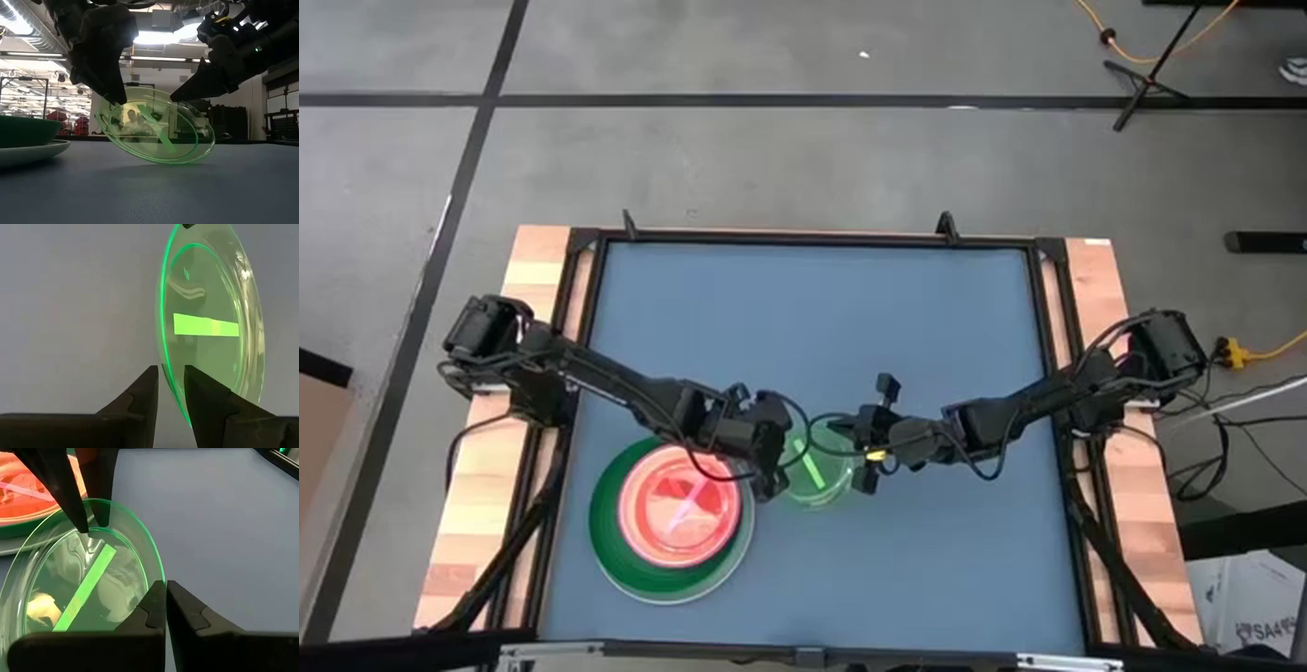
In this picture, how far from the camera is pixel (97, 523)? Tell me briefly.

15.3 cm.

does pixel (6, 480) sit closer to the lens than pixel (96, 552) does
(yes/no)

no

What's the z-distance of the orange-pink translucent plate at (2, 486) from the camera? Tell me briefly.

Around 26.8 cm.

